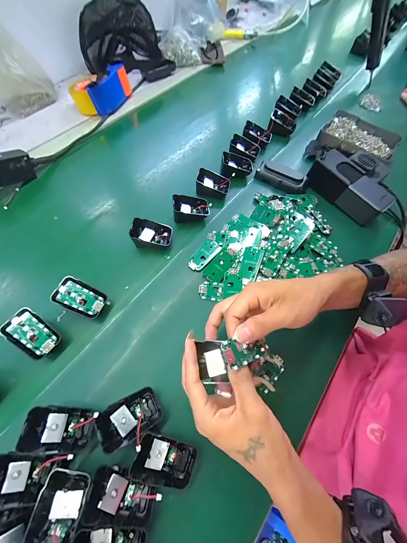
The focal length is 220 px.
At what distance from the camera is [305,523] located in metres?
0.188

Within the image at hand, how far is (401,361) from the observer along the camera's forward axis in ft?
1.168

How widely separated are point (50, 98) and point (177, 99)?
36.8 cm

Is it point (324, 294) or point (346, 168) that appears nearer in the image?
point (324, 294)

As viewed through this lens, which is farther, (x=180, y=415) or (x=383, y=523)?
(x=180, y=415)

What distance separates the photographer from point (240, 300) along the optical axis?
9.73 inches

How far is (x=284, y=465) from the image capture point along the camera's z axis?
7.67 inches

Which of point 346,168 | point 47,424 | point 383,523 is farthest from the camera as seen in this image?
point 346,168

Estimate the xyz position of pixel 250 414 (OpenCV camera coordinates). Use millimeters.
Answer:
(43, 131, 203)

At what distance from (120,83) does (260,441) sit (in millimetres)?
801

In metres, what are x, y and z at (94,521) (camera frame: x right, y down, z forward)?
(-0.104, 0.238, 0.211)

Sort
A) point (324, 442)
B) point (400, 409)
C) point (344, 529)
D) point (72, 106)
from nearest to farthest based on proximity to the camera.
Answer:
point (344, 529), point (400, 409), point (324, 442), point (72, 106)

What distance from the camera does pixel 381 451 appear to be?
287mm

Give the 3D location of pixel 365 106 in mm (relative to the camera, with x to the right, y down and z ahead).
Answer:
(469, -478, 641)

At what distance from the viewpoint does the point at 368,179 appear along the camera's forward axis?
42.7 cm

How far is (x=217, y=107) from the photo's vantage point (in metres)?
0.865

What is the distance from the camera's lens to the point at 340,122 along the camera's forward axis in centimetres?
53.6

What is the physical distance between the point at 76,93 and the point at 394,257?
2.466 feet

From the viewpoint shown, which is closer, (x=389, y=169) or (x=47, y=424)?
(x=47, y=424)

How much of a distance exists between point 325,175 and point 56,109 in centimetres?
71.9

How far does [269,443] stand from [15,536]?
26.0 cm

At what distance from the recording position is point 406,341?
0.374 meters

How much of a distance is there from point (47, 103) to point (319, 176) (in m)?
0.733
